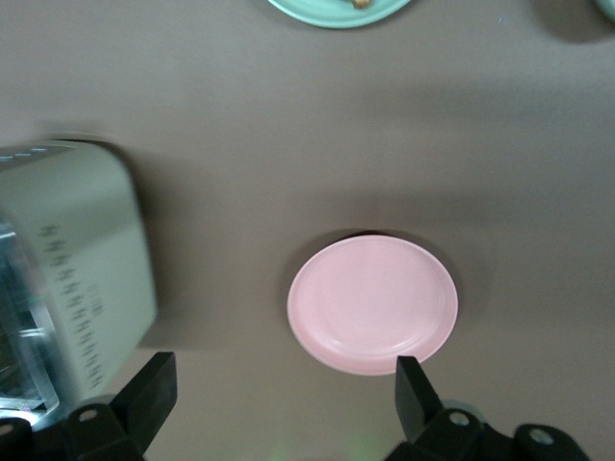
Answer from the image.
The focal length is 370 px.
How far left or right of the fingertips is the pink plate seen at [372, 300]?
0.086 m right
What is the depth gap between the gripper fingertips and the pink plate, along the approach direction only?
approximately 0.293 m
